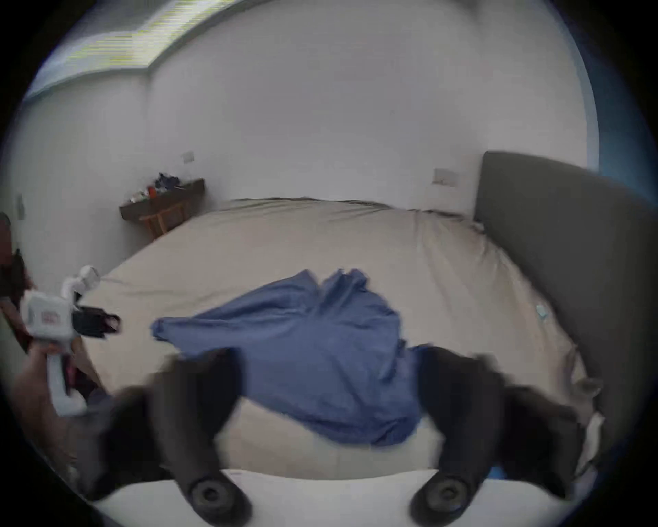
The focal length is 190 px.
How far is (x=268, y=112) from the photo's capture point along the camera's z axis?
1083 mm

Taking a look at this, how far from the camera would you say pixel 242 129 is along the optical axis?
3.877 ft

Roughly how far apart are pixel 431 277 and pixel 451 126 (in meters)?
1.06

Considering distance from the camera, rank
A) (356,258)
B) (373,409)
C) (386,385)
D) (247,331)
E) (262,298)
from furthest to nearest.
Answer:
(356,258) > (262,298) > (247,331) > (386,385) > (373,409)

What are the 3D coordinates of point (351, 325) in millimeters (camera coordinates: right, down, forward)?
(53, 140, 430)

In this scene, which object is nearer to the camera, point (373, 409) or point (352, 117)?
point (373, 409)

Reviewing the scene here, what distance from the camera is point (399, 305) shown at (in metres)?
0.48

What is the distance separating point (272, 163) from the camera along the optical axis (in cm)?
129.7

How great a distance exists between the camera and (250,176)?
4.563 feet

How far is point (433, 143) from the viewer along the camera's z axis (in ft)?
3.19

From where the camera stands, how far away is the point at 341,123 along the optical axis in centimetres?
104.8

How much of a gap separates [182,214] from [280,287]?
159.9cm

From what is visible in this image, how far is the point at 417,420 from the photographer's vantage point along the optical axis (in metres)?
0.24

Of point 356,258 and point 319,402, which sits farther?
point 356,258

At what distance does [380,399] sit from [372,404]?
17mm

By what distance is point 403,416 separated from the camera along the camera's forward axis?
24.6 centimetres

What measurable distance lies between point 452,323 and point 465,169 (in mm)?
1136

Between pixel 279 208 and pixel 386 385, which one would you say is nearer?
pixel 386 385

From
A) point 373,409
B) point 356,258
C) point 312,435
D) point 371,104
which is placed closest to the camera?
point 312,435

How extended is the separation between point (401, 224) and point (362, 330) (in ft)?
2.45

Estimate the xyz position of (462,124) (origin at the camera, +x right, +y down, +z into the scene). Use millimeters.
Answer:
(856, -889, 837)

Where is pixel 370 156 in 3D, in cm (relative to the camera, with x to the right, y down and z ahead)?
(27.2, -70.0, 112.9)

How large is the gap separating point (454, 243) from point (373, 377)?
772 millimetres
